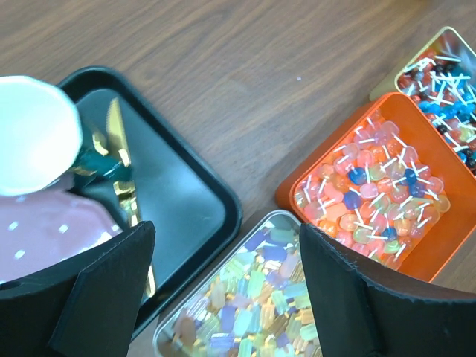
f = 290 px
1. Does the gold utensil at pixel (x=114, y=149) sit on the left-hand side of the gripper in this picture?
yes
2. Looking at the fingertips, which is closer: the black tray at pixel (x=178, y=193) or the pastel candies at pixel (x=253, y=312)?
the black tray
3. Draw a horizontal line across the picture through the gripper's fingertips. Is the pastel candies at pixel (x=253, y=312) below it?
yes
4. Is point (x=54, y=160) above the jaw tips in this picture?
yes
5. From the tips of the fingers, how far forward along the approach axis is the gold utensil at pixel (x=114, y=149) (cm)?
roughly 15.6 cm
